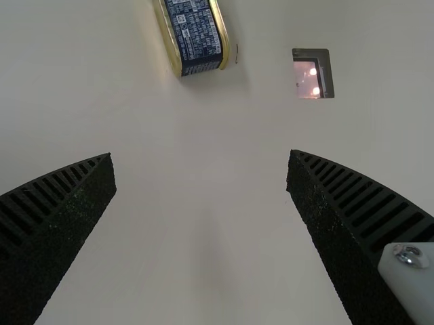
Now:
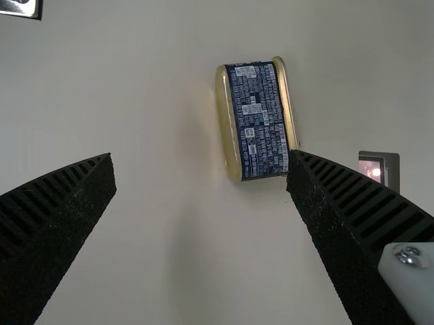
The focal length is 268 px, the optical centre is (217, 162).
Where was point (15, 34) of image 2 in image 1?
out of view
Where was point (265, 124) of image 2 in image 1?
[194, 11]
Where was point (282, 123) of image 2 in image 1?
[209, 8]
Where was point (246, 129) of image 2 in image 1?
[178, 16]
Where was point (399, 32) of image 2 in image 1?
out of view
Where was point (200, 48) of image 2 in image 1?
out of view
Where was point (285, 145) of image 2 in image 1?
[214, 28]
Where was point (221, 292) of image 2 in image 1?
[184, 181]
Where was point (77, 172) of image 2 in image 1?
on the gripper
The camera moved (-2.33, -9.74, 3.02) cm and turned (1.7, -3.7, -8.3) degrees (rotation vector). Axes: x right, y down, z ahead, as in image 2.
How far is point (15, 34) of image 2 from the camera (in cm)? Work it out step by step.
In image 1: out of view, so can't triangulate
Estimated depth ~ 22.8 cm
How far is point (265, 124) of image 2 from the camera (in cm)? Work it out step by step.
In image 1: (194, 11)
Lens distortion: small
With the camera's turn undone = (194, 11) rotated by (-1.7, 3.7, 8.3) degrees = (233, 21)
Shift in y = 21 - 124 = -103 px
Pixels from centre = 21 - 162 = -141 px
Depth = (focal length * move down - pixels from centre * move ahead) / shift = (268 * (-9.74) - (-141) * 3.02) / (-103) = (-2610.32 - (-425.82)) / (-103) = -2184.5 / (-103) = 21.2 cm
